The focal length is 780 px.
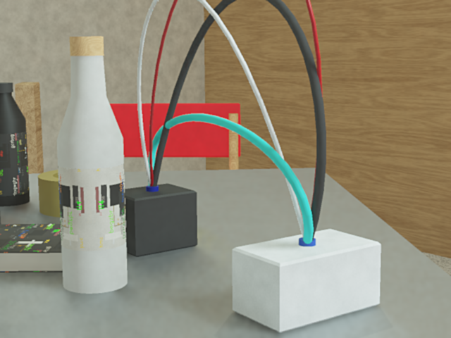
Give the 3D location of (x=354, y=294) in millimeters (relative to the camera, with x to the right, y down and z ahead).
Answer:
(107, 105, 647)

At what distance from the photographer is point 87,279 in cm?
70.4

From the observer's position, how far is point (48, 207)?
3.361 feet

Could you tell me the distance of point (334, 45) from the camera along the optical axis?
4101mm

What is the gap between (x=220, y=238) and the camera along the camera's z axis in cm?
90.1

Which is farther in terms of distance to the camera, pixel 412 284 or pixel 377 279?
pixel 412 284

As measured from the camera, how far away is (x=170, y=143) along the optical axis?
2345 mm

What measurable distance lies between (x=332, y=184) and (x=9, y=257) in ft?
1.974

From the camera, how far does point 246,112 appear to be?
467.9 cm

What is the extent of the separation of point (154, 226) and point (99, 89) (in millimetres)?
192

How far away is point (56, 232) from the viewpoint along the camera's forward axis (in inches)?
33.39

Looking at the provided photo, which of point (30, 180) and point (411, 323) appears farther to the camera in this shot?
point (30, 180)

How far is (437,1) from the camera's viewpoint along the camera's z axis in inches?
141.79

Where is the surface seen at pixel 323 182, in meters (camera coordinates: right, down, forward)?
(0.078, 0.011, 0.616)

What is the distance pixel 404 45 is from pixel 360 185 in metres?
0.771

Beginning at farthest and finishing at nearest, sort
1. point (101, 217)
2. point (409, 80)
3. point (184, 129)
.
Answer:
1. point (409, 80)
2. point (184, 129)
3. point (101, 217)

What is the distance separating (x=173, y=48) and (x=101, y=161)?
4.131 meters
